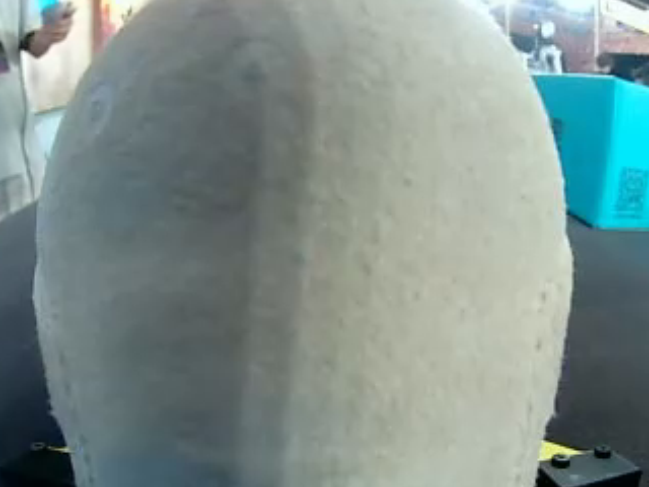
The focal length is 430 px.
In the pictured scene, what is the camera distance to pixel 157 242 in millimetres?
42

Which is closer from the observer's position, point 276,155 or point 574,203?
point 276,155

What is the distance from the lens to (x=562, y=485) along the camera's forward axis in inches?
2.41

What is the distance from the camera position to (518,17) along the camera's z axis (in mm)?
4233

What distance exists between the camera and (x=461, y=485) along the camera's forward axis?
0.149 feet

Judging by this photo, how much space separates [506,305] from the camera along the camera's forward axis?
0.149ft

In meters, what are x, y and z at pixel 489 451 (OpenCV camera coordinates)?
(0.021, 0.026, 0.047)

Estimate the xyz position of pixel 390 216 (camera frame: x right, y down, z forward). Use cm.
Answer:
(0.6, -0.3, 4.1)

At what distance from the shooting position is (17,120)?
2.765ft

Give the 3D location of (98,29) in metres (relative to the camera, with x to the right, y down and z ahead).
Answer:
(-2.290, -2.238, 3.543)

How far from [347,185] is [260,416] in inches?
0.97

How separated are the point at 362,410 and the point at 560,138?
1.450 ft

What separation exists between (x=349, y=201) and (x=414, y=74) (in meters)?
0.015

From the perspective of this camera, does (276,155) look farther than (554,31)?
No

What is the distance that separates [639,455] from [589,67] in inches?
198.73

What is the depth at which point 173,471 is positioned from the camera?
42 millimetres

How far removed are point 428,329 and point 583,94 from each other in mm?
413

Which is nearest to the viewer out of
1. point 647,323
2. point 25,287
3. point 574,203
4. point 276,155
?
point 276,155

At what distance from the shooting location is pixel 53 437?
125mm

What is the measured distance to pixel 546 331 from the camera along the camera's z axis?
0.049 m

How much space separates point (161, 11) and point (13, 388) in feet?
0.610

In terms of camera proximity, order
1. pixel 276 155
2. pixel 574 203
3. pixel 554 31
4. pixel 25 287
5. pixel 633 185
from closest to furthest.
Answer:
pixel 276 155 → pixel 25 287 → pixel 633 185 → pixel 574 203 → pixel 554 31

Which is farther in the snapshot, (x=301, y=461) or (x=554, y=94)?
(x=554, y=94)
